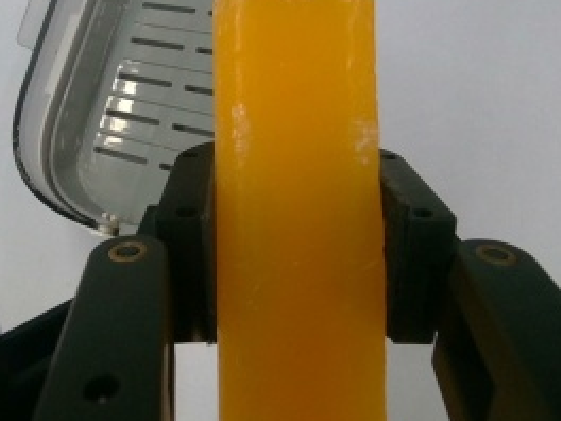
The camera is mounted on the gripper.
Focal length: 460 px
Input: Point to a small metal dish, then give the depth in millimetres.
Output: not found
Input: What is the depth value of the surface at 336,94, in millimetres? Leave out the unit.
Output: 90
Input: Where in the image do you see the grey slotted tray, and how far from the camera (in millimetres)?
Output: 124,98, 186 millimetres
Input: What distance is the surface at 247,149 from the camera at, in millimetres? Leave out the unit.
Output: 89
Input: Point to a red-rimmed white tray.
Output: red-rimmed white tray not found
